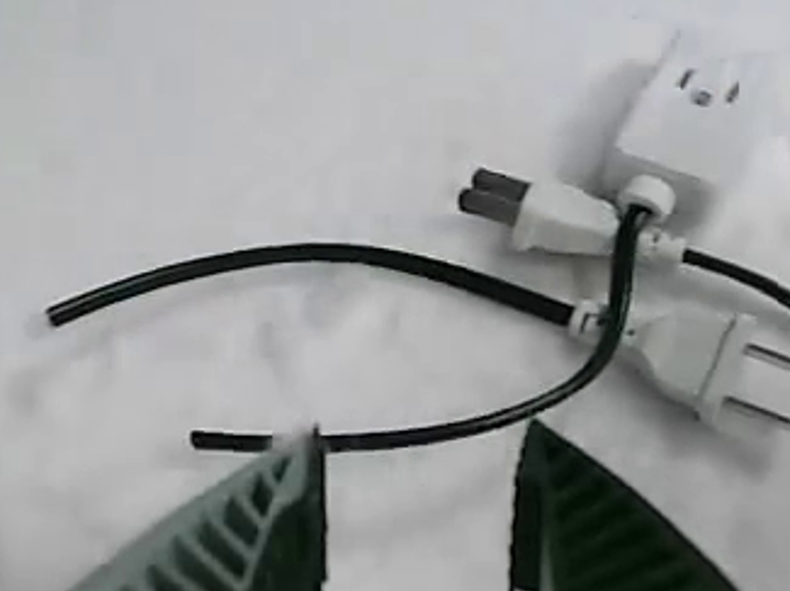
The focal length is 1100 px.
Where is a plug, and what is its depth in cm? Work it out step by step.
Position in the image: (711, 361)
Edge pixels: (691, 407), (749, 317)
Apparent size = √((749 − 691)² + (407 − 317)²) = 107 px
Actual size ≈ 2.2 cm
Depth = focal length × actual size ÷ apparent size = 1100 × 2.2 ÷ 107 = 22.6 cm
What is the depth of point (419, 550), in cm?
20.2
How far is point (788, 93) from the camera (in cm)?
24.4
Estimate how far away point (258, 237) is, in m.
0.24
